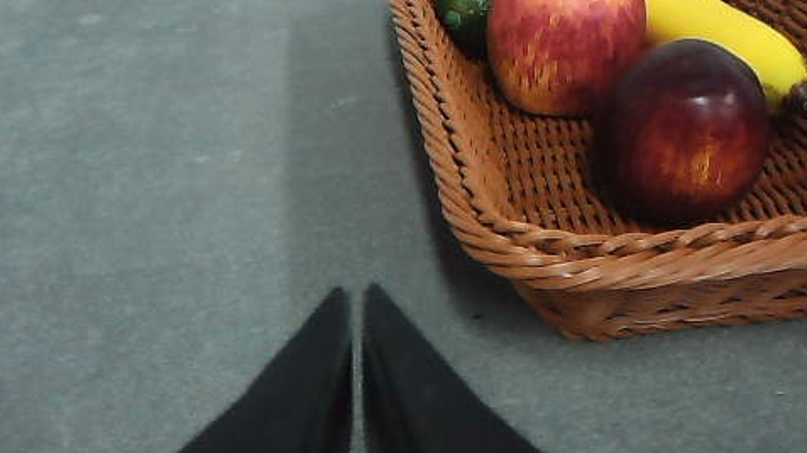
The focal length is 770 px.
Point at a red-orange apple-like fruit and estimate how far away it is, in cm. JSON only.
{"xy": [569, 9], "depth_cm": 32.0}
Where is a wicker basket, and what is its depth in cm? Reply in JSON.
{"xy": [797, 251], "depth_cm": 20.6}
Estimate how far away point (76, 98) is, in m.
0.435
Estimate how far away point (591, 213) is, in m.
0.302
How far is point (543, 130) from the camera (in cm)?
35.0
